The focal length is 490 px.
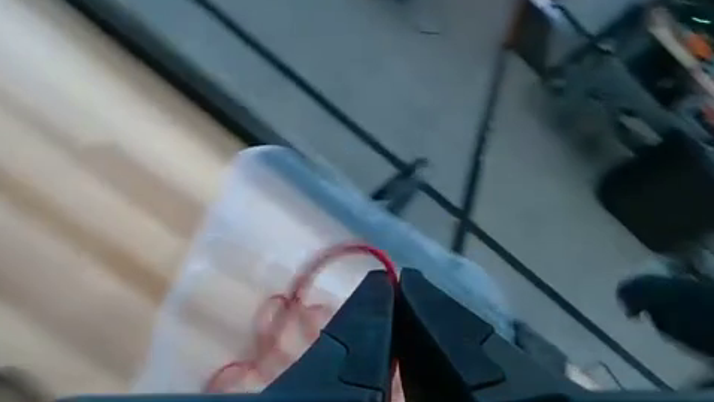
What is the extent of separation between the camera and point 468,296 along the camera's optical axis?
338 millimetres

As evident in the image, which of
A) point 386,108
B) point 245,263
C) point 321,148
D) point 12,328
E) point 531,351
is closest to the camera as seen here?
point 12,328

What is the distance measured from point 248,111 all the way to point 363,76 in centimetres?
188.8

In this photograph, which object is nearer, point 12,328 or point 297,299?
point 12,328

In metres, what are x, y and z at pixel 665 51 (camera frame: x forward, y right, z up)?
(2.802, 1.777, 0.860)

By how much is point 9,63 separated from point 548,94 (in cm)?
361.6

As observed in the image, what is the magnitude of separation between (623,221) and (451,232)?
66.84 inches

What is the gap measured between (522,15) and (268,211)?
13.883 feet

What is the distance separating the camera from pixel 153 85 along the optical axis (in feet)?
1.13

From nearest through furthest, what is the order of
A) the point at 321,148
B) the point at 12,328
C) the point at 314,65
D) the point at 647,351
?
the point at 12,328, the point at 321,148, the point at 314,65, the point at 647,351

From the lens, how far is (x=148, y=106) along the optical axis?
1.088 ft

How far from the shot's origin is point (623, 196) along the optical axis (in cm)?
294.9

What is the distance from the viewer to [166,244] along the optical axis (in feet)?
0.94

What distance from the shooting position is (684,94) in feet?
9.62

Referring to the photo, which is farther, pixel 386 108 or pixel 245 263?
pixel 386 108

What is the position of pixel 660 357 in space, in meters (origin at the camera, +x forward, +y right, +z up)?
(2.448, 1.544, -0.798)

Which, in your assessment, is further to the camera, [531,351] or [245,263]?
[531,351]

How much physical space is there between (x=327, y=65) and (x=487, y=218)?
971 millimetres

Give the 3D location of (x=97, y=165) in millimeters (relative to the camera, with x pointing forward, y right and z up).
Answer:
(288, -155, 21)

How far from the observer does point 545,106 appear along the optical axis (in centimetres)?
333.2

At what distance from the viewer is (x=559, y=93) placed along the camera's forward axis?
3296 millimetres

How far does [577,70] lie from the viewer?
127.46 inches

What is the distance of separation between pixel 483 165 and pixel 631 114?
58.88 inches
